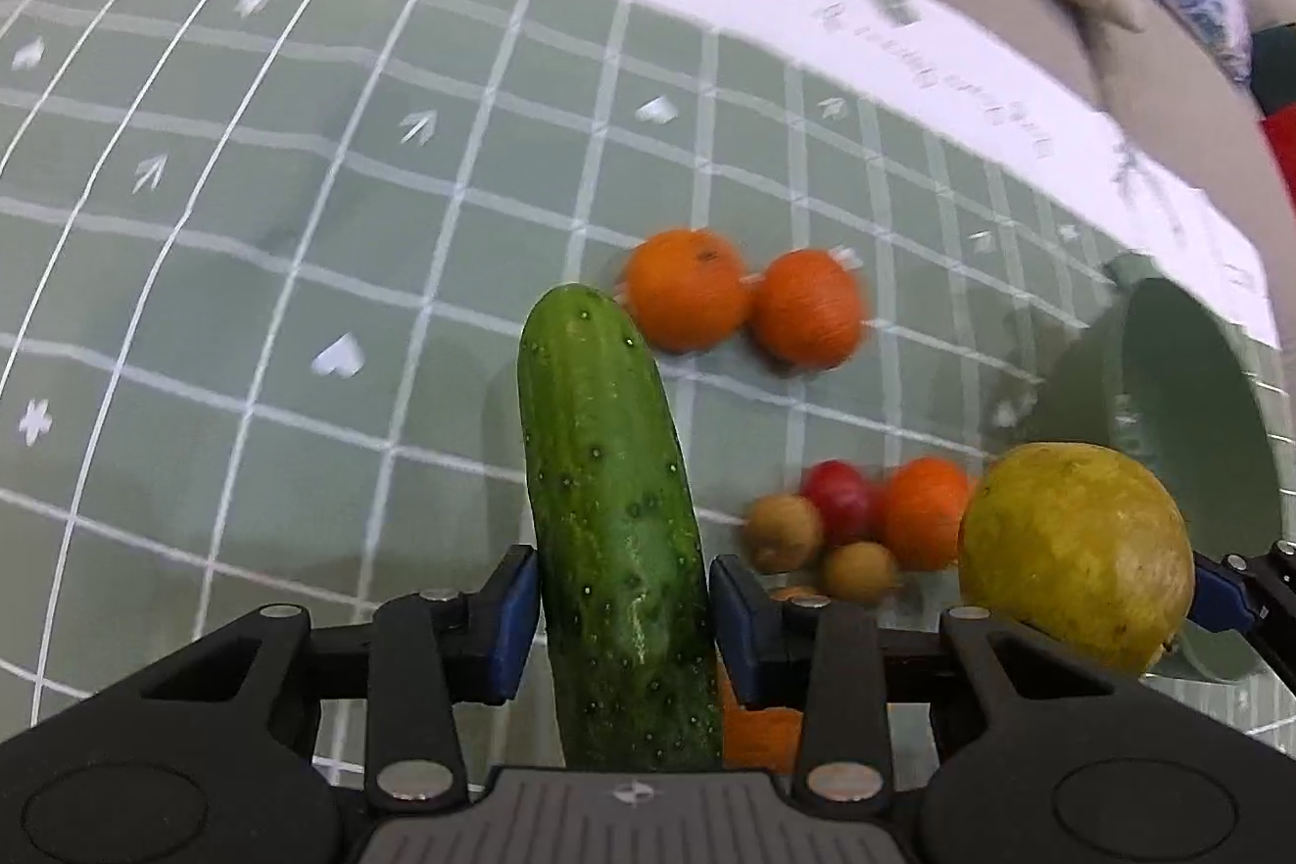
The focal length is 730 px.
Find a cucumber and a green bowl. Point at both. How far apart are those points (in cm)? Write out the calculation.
Cucumber: at (631, 652), depth ≈ 12.8 cm
Green bowl: at (1154, 382), depth ≈ 33.3 cm
Difference in the image plane ≈ 29.7 cm
Depth difference = 33.3 − 12.8 = 20.5 cm
Total distance = √(difference in the image plane² + depth difference²) = √(29.7² + 20.5²) = 36.1 cm
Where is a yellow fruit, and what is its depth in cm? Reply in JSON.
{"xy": [1072, 537], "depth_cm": 13.7}
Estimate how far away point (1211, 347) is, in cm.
30.4
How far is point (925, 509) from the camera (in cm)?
24.4
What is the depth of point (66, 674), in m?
0.15
